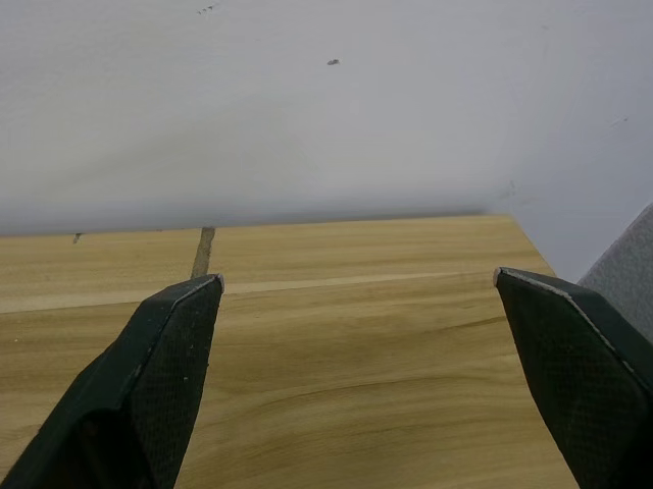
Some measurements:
point [137, 72] camera distance ... 27 cm.
point [198, 50] range from camera ... 26 cm.
camera depth of point [561, 433] ... 7 cm.
point [295, 47] depth ... 27 cm.
farther object (point [435, 314] | point [328, 173]) ... Point [328, 173].
point [198, 332] z distance from camera ... 8 cm.
real distance point [198, 50] to point [328, 173] ... 14 cm.
